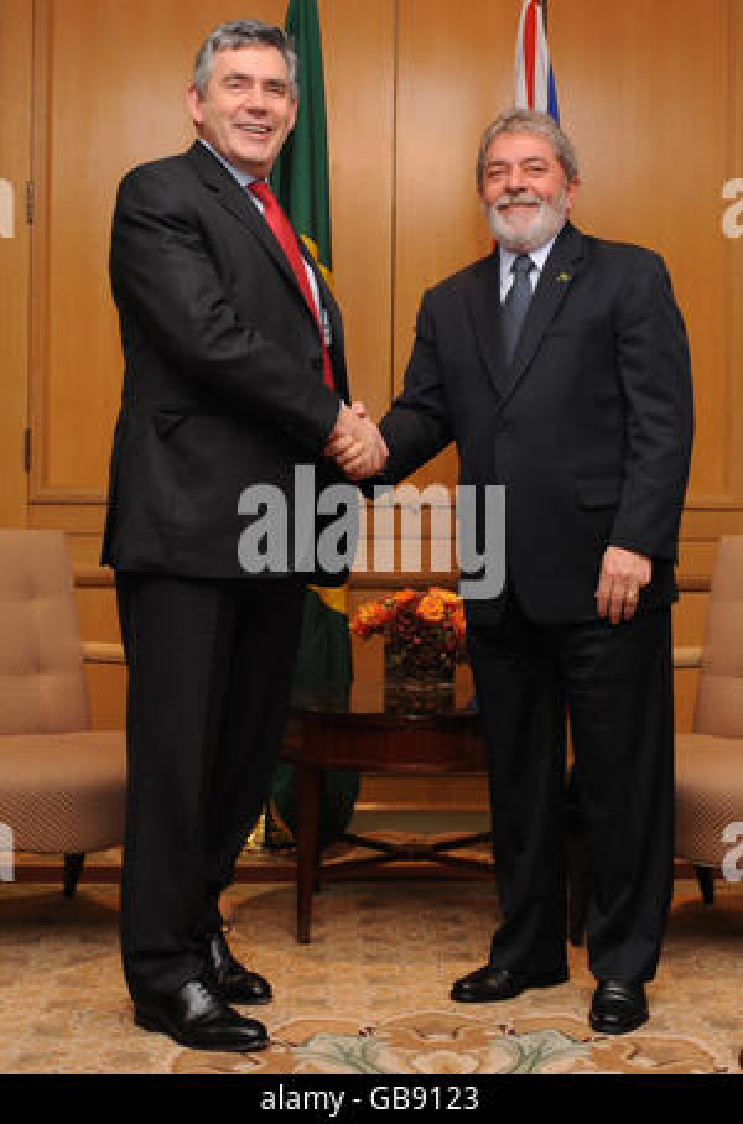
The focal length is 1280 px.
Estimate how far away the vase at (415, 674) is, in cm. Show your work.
Edge pixels: (419, 646), (419, 715)
Real size ≈ 17.8 cm
Size in pixels = 715 - 646 = 69 px
Distance from the camera = focal length × real size / size in pixels = 1280 × 17.8 / 69 = 330.2 cm
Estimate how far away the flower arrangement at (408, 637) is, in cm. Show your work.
Edge pixels: (352, 631), (465, 631)
Real size ≈ 29.2 cm
Size in pixels = 465 - 352 = 113 px
Distance from the camera = focal length × real size / size in pixels = 1280 × 29.2 / 113 = 330.8 cm
